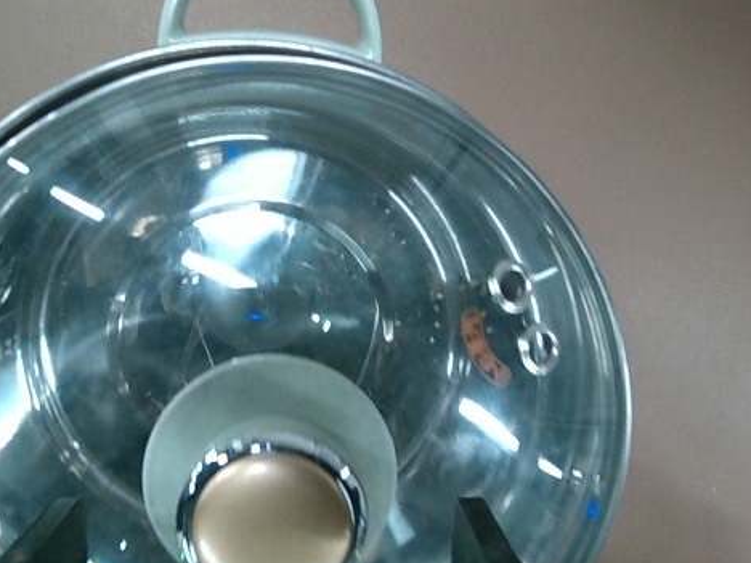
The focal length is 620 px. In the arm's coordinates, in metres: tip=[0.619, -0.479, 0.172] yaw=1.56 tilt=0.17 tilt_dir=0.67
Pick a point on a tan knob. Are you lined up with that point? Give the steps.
Tan knob: at (273, 528)
Going straight down, the gripper lands at: (270, 511)
Gap right in the image ≈ 0.000 m
Gap up in the image ≈ 0.010 m (as if seen from straight overhead; perspective puts the point's pixel below the landing spot)
Image right, in the arm's axes = (cos(yaw), sin(yaw)) = (cos(1.56), sin(1.56)) = (0.011, 1.000)
Image up, in the arm's axes = (-sin(yaw), cos(yaw)) = (-1.000, 0.011)
Move = gap right × image right + gap up × image up = 0.000 × (0.011, 1.000) + 0.010 × (-1.000, 0.011) = (-0.010, 0.000) m
New position = tip + move = (0.619, -0.479) + (-0.010, 0.000) = (0.609, -0.479) m
Length of the move = √((-0.010)² + 0.000²) = 0.010 m
Lined up (within 0.02 m)? 0.010 < 0.02, so yes
